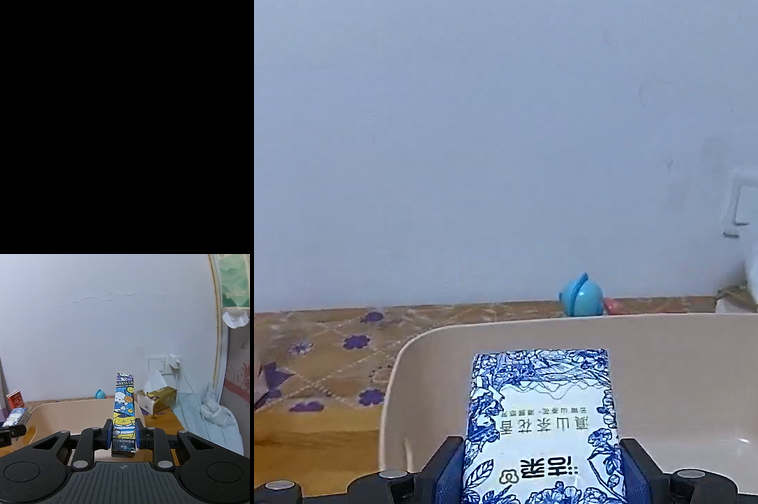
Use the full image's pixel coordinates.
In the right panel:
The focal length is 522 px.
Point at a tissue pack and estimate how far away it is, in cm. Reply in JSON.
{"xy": [542, 427], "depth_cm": 14.3}
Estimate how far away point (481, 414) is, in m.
0.15
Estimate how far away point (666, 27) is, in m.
0.50
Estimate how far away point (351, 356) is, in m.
0.50
